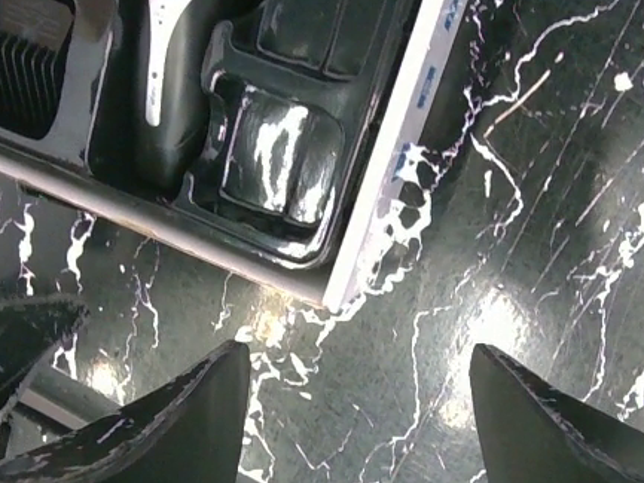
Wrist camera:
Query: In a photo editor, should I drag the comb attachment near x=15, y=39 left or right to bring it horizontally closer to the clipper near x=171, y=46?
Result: right
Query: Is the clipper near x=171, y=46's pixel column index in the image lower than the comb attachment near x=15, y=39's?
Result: no
